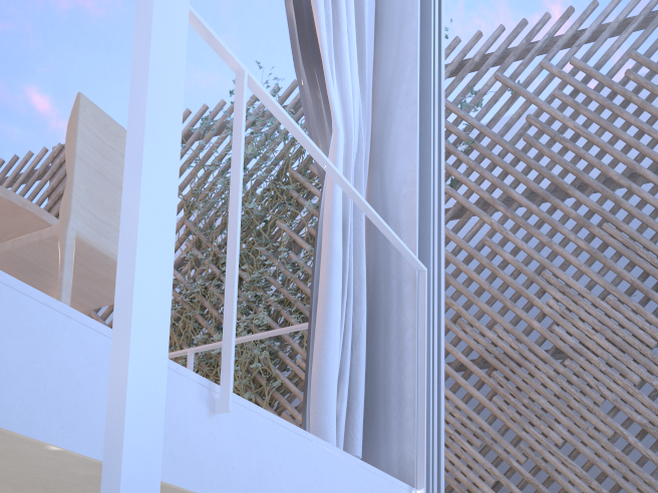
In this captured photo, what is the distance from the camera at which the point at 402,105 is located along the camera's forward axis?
7.06 feet

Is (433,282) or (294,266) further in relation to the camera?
(294,266)

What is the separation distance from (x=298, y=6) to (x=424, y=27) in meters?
0.34

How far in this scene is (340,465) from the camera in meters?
1.43

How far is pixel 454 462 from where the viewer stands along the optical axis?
3.52 m

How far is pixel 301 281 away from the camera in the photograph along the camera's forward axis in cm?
439

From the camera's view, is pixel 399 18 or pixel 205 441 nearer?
pixel 205 441

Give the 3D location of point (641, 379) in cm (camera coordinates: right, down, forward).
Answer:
(131, 51, 343)

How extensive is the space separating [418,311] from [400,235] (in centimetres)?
20

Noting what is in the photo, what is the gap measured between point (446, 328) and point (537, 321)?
421 mm

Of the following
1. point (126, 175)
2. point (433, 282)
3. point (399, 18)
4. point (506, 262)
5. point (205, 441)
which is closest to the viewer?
point (126, 175)

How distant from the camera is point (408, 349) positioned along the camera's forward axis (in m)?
1.84

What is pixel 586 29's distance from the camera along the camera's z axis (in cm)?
442

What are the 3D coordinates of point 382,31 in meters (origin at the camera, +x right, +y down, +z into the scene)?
(0.14, -0.48, 2.29)

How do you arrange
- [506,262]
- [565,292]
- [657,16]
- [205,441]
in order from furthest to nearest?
[657,16] → [506,262] → [565,292] → [205,441]

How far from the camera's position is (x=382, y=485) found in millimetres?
1551

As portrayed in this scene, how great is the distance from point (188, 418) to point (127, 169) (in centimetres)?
87

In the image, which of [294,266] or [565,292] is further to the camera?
[294,266]

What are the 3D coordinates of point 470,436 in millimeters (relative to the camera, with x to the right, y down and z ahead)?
(612, 784, 3551)

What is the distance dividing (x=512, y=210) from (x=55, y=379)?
328 cm

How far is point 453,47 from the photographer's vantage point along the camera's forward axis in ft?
15.3

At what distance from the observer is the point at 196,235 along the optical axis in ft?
15.5

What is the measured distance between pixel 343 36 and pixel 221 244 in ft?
8.77
